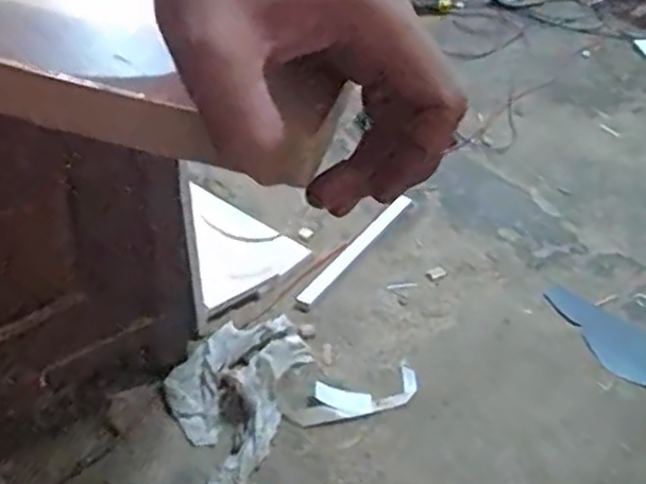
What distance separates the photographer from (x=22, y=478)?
3.366ft

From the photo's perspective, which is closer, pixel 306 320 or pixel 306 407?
pixel 306 407

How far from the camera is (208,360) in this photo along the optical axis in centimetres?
121.9

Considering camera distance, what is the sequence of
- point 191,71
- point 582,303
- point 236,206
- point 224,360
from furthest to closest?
point 236,206 → point 582,303 → point 224,360 → point 191,71

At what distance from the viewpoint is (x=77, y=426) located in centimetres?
109.4

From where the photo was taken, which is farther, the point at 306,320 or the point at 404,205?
the point at 404,205

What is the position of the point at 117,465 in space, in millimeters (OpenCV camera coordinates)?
(-298, 325, 1066)

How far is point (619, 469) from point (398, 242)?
2.110 feet

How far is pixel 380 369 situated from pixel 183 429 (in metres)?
0.353

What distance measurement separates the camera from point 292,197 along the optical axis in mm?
1567

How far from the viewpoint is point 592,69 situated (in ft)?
7.900

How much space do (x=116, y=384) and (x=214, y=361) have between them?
0.158 meters

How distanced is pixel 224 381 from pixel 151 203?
32.3cm

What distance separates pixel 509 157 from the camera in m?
1.932

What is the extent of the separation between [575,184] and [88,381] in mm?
1267

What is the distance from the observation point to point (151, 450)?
109.4cm

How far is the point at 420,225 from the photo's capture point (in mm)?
1601

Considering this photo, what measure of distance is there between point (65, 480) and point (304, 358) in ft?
1.362

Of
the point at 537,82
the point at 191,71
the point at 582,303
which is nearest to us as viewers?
the point at 191,71

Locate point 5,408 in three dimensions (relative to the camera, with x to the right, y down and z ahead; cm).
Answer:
(-45.8, 24.1, 106.9)

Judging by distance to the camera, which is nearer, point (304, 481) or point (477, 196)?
point (304, 481)

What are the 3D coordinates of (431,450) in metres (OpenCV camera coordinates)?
(0.173, 0.331, 1.133)

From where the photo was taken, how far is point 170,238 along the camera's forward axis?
43.07 inches
